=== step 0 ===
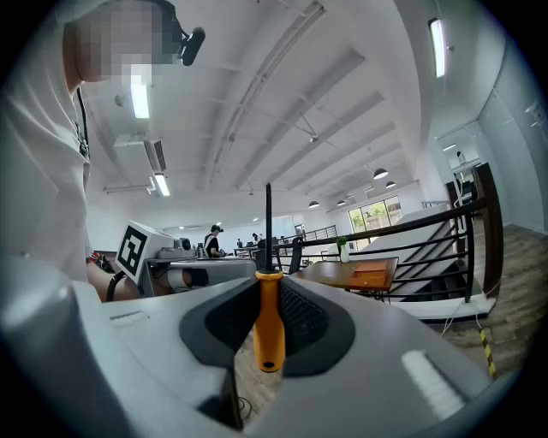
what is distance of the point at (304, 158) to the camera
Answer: about 4.78 metres
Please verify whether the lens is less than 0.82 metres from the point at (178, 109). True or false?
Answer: false
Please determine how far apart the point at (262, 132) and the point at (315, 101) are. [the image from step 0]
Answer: about 1.50 metres
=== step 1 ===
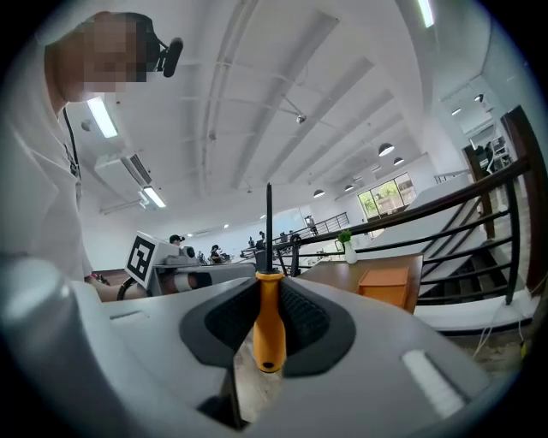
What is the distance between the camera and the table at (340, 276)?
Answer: about 0.89 metres
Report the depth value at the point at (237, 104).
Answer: about 2.13 metres
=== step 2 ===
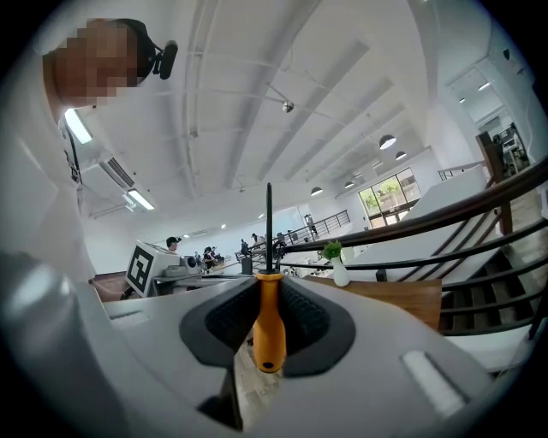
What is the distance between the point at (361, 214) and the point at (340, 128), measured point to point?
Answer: about 4.64 metres
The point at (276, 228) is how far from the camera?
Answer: about 5.89 metres
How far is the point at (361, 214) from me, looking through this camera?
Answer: about 6.21 metres
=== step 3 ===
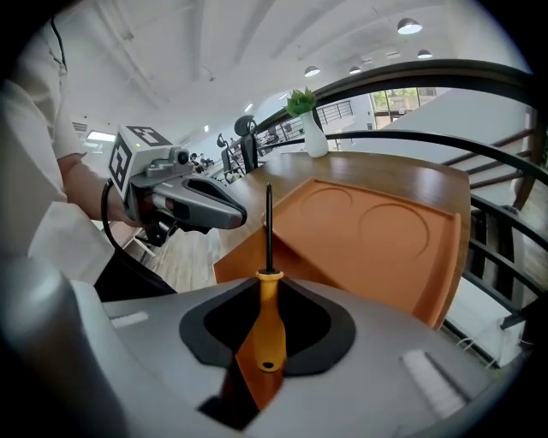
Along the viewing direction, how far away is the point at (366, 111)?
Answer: about 4.70 metres
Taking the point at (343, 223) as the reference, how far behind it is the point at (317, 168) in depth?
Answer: about 0.31 metres
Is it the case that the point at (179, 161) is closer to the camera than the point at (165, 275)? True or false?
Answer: true
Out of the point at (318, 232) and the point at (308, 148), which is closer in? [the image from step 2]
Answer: the point at (308, 148)
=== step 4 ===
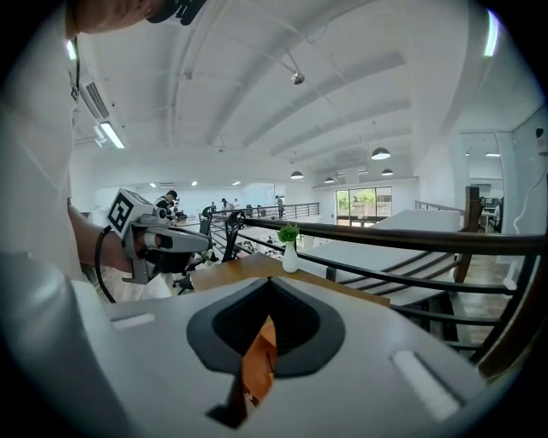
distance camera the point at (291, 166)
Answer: about 6.33 metres
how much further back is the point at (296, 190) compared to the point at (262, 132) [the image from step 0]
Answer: about 3.91 metres
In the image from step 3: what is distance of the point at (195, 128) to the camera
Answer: about 3.96 metres
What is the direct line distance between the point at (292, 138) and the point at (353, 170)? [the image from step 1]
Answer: about 4.84 metres
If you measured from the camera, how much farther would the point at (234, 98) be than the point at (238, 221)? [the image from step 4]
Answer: about 1.14 metres
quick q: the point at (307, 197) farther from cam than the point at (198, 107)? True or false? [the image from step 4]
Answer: true
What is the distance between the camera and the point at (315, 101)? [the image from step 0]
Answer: about 2.15 metres
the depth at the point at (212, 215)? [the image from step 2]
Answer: about 5.18 metres
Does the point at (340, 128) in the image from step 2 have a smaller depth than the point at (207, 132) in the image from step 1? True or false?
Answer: false
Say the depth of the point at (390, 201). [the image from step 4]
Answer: about 5.30 metres
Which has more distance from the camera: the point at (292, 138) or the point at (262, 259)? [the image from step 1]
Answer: the point at (292, 138)
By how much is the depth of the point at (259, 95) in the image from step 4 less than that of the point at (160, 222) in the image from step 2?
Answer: 1.80 metres
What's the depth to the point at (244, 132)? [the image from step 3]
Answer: about 1.01 metres
